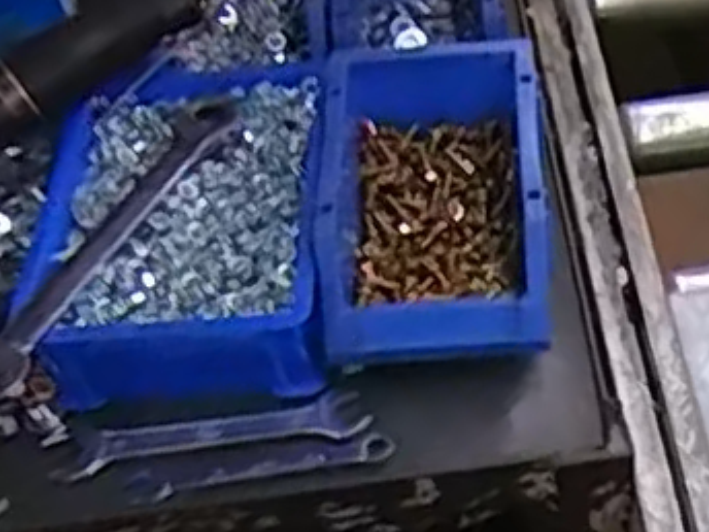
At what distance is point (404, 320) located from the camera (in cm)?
59.2

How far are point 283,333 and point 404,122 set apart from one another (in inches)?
6.48

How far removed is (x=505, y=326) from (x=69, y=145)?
0.849 ft

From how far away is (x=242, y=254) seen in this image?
2.033 ft

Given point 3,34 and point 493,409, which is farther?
point 3,34

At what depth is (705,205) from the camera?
1170mm

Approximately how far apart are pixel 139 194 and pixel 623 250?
263mm

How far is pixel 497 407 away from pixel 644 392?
77 mm

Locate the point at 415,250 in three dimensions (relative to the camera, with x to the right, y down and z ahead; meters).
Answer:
(0.033, -0.008, 0.645)

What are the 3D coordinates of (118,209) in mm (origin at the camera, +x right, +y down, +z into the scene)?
(-121, -29, 648)

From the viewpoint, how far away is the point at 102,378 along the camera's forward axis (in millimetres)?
614

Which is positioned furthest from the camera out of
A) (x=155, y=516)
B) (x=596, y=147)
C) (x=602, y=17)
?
(x=602, y=17)

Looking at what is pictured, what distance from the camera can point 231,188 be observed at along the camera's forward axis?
65.5 cm

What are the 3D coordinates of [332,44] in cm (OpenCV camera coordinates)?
(-1.1, -12.3, 68.4)

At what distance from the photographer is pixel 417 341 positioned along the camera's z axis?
1.912ft

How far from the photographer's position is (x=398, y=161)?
0.673 meters

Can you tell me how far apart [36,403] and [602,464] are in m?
0.280

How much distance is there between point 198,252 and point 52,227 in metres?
0.080

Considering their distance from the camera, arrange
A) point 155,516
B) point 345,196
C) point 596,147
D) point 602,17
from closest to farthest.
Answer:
point 155,516
point 345,196
point 596,147
point 602,17

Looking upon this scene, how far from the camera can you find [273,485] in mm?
581

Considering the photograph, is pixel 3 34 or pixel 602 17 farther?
pixel 602 17

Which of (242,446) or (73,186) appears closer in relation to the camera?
(242,446)

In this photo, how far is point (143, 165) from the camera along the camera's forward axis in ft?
2.230
